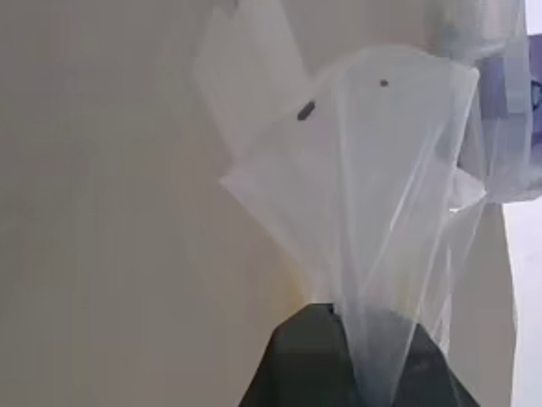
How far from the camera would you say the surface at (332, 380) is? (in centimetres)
approximately 7.2 centimetres
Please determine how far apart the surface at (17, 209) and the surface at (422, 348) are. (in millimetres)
approximately 78 millimetres
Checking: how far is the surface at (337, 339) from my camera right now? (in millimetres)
approximately 79 millimetres
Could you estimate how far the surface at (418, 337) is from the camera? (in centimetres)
approximately 7.9 centimetres
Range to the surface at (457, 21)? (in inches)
approximately 18.7 inches
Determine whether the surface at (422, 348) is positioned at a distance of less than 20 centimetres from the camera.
yes
